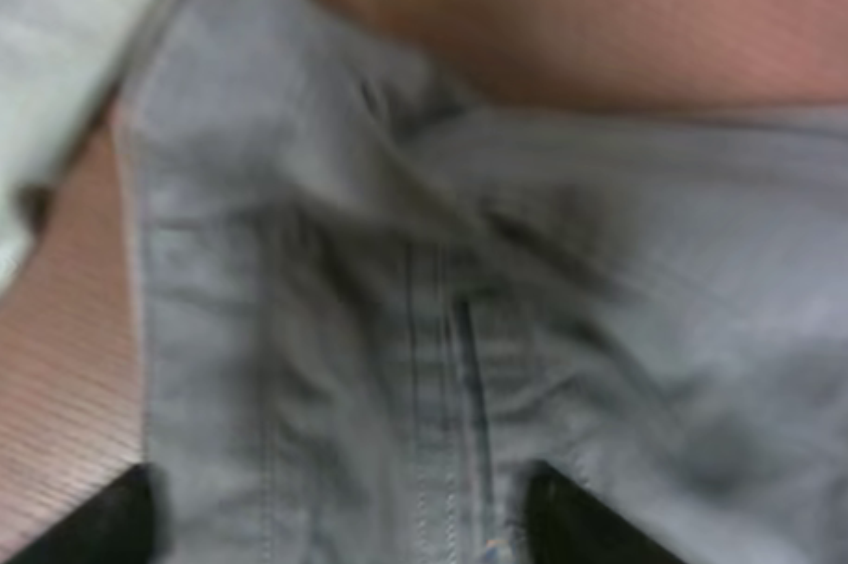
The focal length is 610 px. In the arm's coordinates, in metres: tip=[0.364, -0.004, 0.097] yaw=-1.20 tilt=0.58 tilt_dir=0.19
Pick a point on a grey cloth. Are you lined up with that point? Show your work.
Grey cloth: pixel (472, 290)
Spot straight below the gripper: (307, 427)
Error right in the image ≈ 0.050 m
Error up in the image ≈ 0.042 m
Image right, in the arm's axes = (cos(yaw), sin(yaw)) = (cos(-1.20), sin(-1.20)) = (0.362, -0.932)
Image up, in the arm's axes = (-sin(yaw), cos(yaw)) = (0.932, 0.362)
Move = error right × image right + error up × image up = 0.050 × (0.362, -0.932) + 0.042 × (0.932, 0.362) = (0.057, -0.031) m
Target = tip + move = (0.364, -0.004) + (0.057, -0.031) = (0.421, -0.035) m
Length of the move = √(0.057² + (-0.031)²) = 0.065 m
Lined up (within 0.02 m)? 0.065 ≥ 0.02, so no
